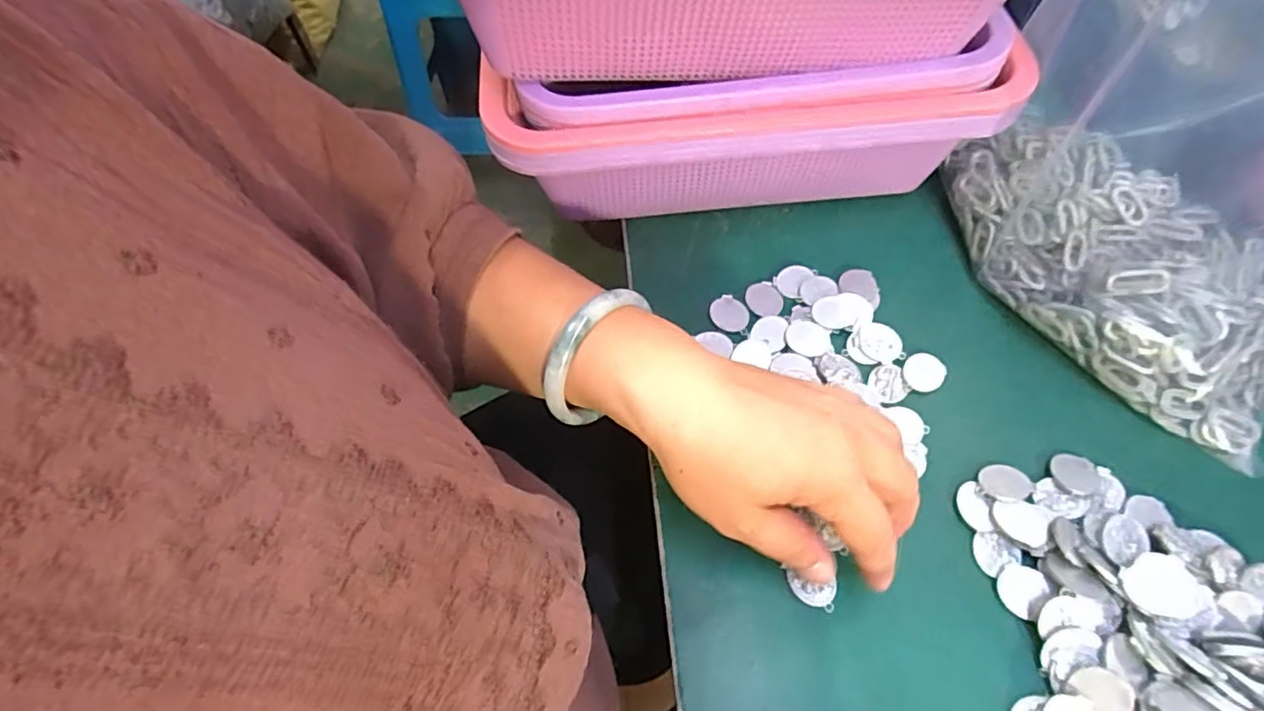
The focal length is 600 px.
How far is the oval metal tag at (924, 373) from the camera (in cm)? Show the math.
Endpoints: (901, 373), (947, 373)
True size ~ 2.5 cm
Size in pixels = 947 - 901 = 46 px
Distance from the camera = focal length * true size / size in pixels = 600 * 2.5 / 46 = 32.6 cm
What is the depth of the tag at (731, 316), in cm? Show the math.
Endpoints: (708, 314), (750, 314)
True size ~ 2.5 cm
Size in pixels = 750 - 708 = 42 px
Distance from the camera = focal length * true size / size in pixels = 600 * 2.5 / 42 = 35.7 cm
